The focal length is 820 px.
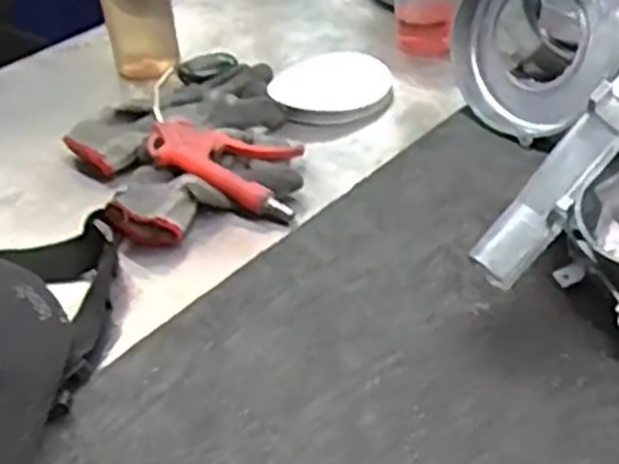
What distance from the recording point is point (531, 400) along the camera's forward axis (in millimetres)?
481

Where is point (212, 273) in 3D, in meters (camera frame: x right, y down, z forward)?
(-0.071, 0.030, 0.599)

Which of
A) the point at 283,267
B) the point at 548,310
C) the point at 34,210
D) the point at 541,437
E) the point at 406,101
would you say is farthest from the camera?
the point at 406,101

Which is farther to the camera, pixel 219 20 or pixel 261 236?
pixel 219 20

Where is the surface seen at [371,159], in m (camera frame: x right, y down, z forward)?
(0.053, -0.062, 0.702)

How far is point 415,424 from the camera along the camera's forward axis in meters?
0.47

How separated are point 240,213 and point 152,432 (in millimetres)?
217

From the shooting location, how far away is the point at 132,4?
2.758 ft

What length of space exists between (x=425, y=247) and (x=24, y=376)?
0.956ft

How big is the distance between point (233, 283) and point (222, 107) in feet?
0.75

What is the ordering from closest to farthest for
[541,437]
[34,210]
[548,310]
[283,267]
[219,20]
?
1. [541,437]
2. [548,310]
3. [283,267]
4. [34,210]
5. [219,20]

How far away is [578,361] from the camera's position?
1.644ft

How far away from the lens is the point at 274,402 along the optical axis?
0.50m

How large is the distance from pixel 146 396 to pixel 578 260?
29.5 cm

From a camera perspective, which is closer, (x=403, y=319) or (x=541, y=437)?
(x=541, y=437)

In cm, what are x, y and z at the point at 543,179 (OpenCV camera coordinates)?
(13.9, -3.1, 49.0)

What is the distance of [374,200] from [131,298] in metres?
0.20

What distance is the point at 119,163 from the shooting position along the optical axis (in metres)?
0.72

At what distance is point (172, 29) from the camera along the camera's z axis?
908mm

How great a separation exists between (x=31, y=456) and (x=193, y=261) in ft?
0.67

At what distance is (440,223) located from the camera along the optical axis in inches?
24.62

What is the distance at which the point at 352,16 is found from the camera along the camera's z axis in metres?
0.96
